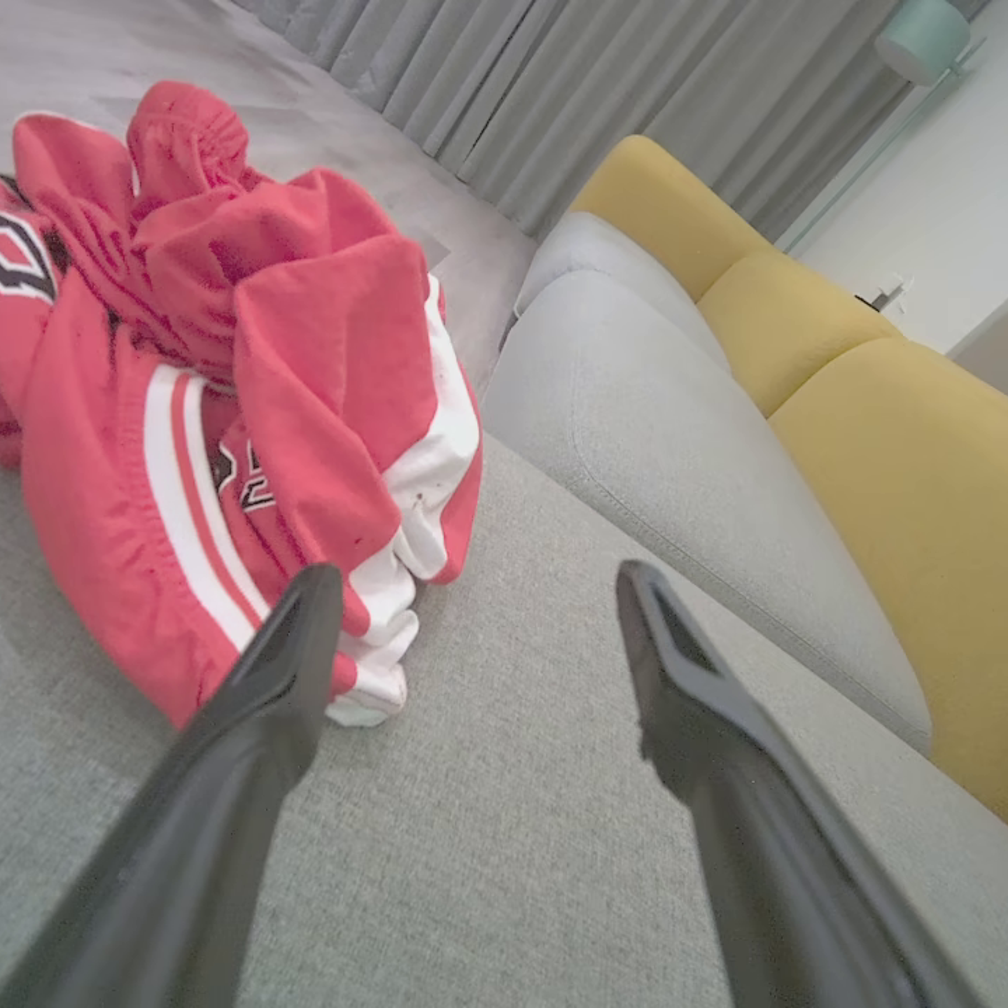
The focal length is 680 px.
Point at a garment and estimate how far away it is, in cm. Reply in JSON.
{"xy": [182, 378], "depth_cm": 20.2}
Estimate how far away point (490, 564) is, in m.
0.319
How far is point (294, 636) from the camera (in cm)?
8.9
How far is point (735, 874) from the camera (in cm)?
6.6
